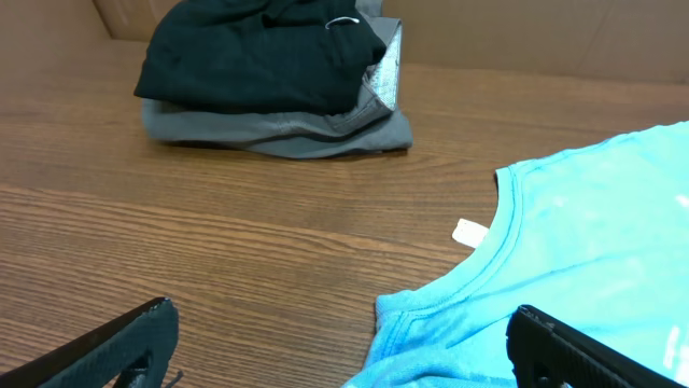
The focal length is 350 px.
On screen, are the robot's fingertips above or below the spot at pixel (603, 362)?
Above
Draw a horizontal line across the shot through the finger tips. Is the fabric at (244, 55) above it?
Yep
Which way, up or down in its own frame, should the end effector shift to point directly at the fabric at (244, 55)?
Up
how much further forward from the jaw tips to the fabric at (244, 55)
0.277 meters
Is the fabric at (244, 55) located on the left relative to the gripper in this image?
Yep
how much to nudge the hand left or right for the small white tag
Right by 0.101 meters
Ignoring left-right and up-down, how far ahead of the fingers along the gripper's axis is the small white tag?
0.170 meters
